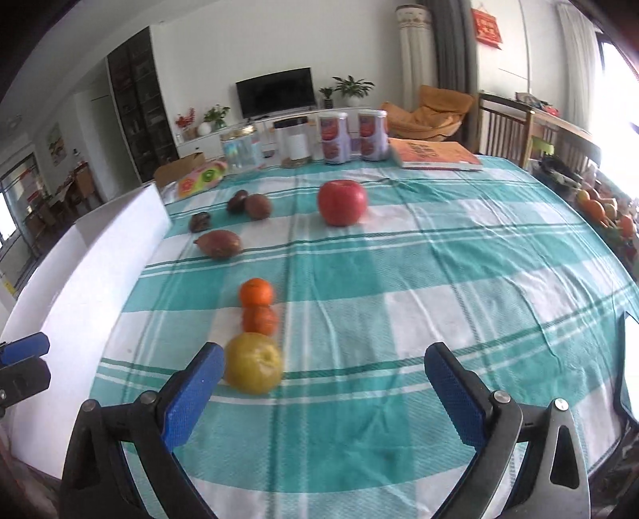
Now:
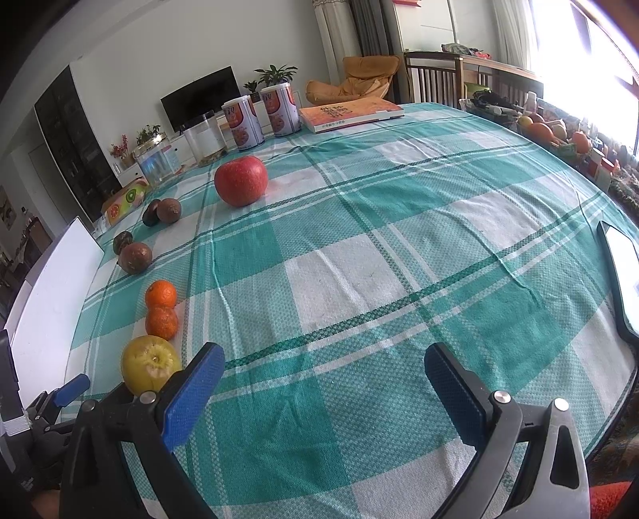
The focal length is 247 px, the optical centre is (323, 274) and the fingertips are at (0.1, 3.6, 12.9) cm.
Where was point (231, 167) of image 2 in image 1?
[338, 188]
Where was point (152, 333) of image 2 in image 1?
[255, 330]
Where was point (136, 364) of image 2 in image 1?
[249, 360]
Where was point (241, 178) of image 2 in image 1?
[345, 201]
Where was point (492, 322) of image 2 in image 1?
[528, 377]
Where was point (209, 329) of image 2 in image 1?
[310, 337]
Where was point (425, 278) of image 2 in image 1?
[490, 333]
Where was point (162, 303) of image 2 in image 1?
[264, 303]
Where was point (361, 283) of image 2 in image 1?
[444, 327]
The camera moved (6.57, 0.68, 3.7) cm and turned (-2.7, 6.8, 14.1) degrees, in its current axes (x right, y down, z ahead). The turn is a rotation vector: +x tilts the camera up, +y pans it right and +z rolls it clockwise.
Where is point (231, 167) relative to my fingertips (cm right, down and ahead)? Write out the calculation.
Match in image 1: (338, 188)
Lens distortion: too large to triangulate
Depth by eye ~ 26.2 cm
Right of the camera ~ -11.1 cm
Down from the camera ~ -13.0 cm
Offset = (right, down, depth) - fingertips = (-11.1, -13.0, 26.2) - (0.1, 3.6, 12.9) = (-11.2, -16.6, 13.3) cm
If I closed now, would that point be between the fingertips? no
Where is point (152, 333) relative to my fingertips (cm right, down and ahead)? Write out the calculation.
Match in image 1: (255, 330)
Lens distortion: too large to triangulate
Depth by eye ~ 16.4 cm
Right of the camera ~ -14.2 cm
Down from the camera ~ 4.9 cm
Offset = (right, down, depth) - fingertips = (-14.2, 4.9, 16.4) - (0.1, 3.6, 12.9) = (-14.3, 1.3, 3.5) cm
If I closed now, would that point be between the fingertips? no
